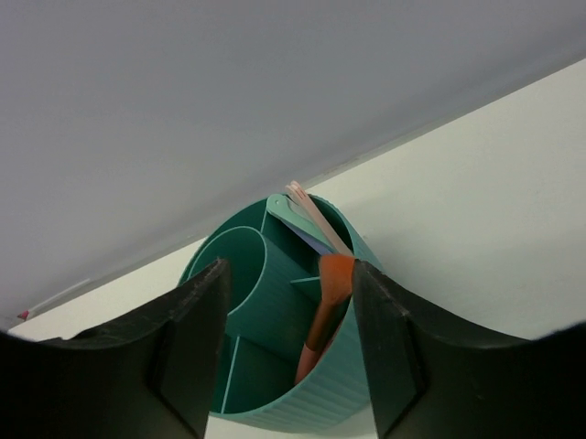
Compute the depth of the point at (415, 315) in camera coordinates.
1: 85 millimeters
2: 53 millimeters
1
For the log: distance between the point at (501, 25) and the point at (259, 55)?
1: 303 millimeters
2: 213 millimeters
3: 150 millimeters
2
Which is nearest the camera out of the point at (277, 165) and the point at (126, 107)?
1: the point at (277, 165)
2: the point at (126, 107)
2
From this vantage point, how far off is the point at (423, 80)?
1: 513 millimeters
2: 348 millimeters
3: 236 millimeters
2
Range to the point at (343, 47)?
1: 2963 millimeters
2: 322 millimeters
3: 1413 millimeters
4: 674 millimeters
2
